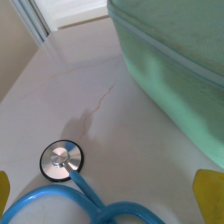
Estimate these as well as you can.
Which way, and how far, should the hand shift sideways to be centered on the blue stethoscope located at (62, 161) in inches? Tell me briefly.

Something like 1.5 in to the left.

How far forward must the end effector still travel before its fingertips come level with the blue stethoscope located at (62, 161) in inches? Tell me briefly.

Roughly 2.9 in.

